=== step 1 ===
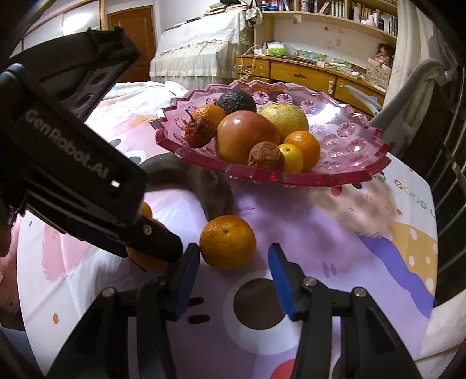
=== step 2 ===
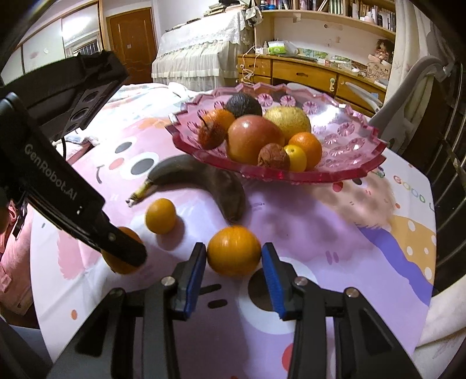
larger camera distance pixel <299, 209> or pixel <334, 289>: pixel <299, 209>
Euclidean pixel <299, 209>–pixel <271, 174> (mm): 84
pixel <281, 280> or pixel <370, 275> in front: pixel <281, 280>
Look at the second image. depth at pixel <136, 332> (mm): 104
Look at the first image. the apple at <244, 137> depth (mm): 154
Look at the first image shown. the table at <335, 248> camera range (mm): 138
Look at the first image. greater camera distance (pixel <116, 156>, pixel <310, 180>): pixel <310, 180>
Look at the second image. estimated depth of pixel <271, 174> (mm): 114
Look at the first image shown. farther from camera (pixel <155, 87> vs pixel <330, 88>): pixel <155, 87>
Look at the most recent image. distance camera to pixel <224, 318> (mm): 116
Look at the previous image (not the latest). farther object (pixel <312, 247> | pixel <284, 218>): pixel <284, 218>
